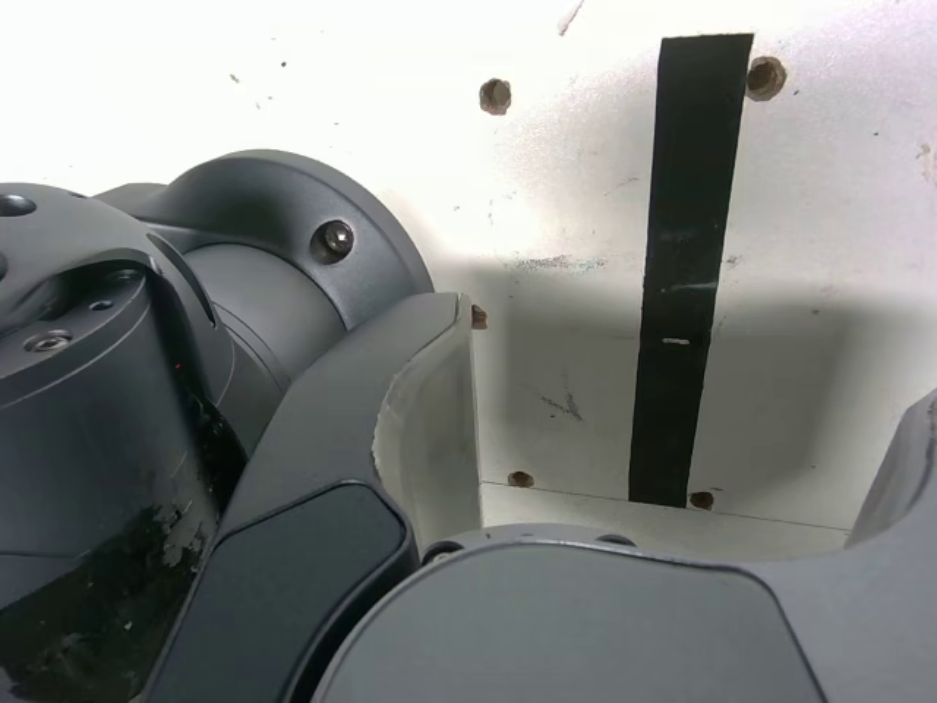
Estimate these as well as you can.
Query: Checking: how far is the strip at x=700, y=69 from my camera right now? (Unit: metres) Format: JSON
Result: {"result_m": 0.134}
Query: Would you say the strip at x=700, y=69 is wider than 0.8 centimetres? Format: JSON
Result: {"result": true}
